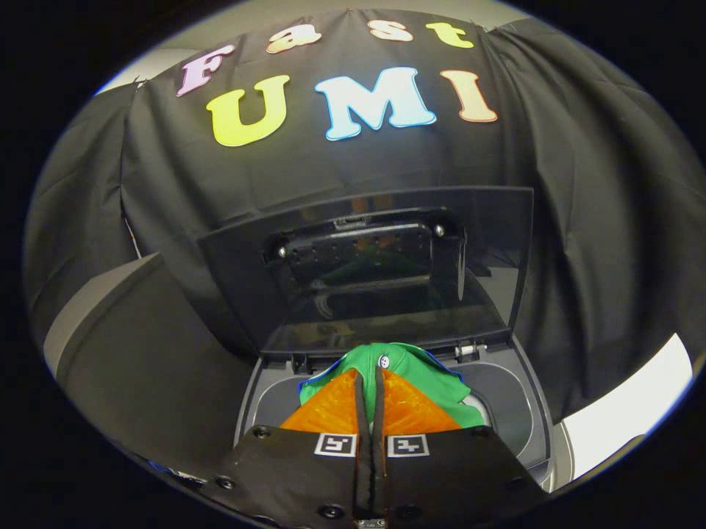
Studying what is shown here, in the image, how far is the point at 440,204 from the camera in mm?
193

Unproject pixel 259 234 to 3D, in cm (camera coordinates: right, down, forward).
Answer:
(-9.1, -3.4, 22.1)

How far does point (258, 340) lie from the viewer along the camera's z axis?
0.304m

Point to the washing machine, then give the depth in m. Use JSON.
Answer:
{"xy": [523, 419], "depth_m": 0.156}

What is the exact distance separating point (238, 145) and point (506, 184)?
961 millimetres

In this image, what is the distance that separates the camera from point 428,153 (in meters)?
0.671

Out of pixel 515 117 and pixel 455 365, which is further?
pixel 515 117

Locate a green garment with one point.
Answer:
(414, 371)

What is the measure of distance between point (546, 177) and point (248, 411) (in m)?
0.977

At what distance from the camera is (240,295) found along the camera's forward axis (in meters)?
0.266

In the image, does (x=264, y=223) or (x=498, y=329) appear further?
(x=498, y=329)

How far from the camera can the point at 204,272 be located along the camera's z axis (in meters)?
0.794

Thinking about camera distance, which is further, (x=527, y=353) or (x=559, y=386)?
(x=527, y=353)

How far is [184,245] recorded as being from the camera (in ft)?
2.472

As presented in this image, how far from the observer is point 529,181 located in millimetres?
630

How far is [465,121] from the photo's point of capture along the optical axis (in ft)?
2.030

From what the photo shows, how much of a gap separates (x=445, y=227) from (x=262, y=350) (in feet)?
0.982

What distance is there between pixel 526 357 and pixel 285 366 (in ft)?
1.065

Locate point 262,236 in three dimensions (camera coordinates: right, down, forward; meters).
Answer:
(-0.089, -0.031, 0.222)
